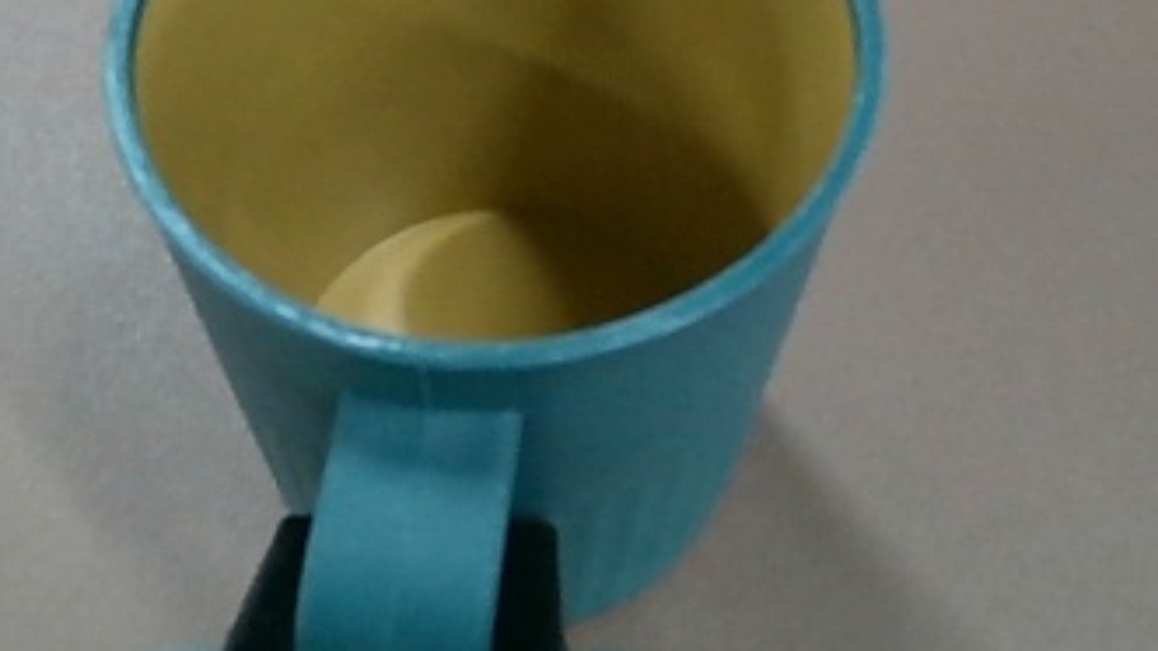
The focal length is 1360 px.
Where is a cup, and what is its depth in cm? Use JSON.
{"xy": [498, 54], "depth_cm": 20.0}
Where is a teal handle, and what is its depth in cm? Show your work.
Pixel: (421, 484)
Endpoints: (303, 596), (494, 615)
Size in pixels = √((494 − 303)² + (615 − 596)²) = 192 px
Actual size ≈ 1.8 cm
Distance = focal length × actual size ÷ size in pixels = 1360 × 1.8 ÷ 192 = 12.8 cm
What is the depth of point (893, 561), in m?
0.206
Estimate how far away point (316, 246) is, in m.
0.209
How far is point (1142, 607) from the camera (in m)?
0.200
